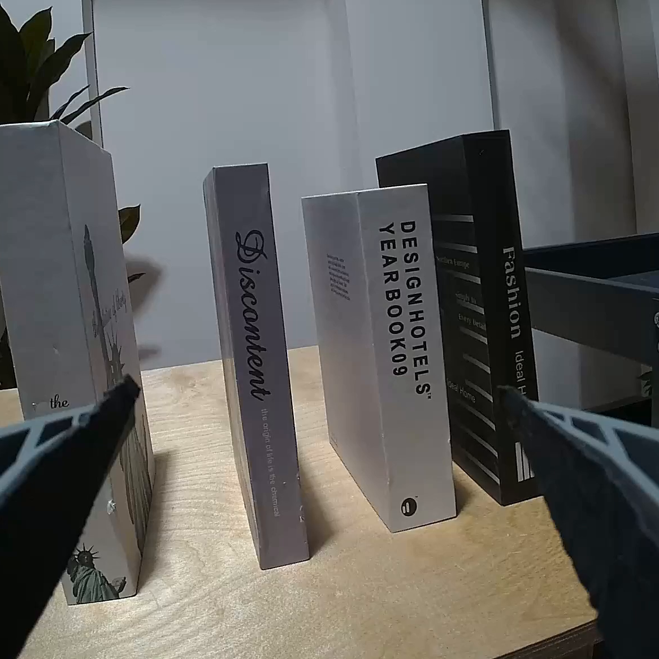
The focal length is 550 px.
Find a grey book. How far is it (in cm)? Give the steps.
Pixel: (239, 193)
Edges: (234, 166), (277, 566)
Size in the image = sqrt((277 - 234)**2 + (566 - 166)**2) = 402 px
True size ~ 23.8 cm
Depth = focal length * true size / size in the image = 550 * 23.8 / 402 = 32.6 cm
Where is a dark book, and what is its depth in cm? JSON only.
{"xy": [465, 170], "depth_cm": 34.4}
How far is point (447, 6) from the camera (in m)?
1.797
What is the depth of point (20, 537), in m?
0.075
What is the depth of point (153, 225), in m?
1.776
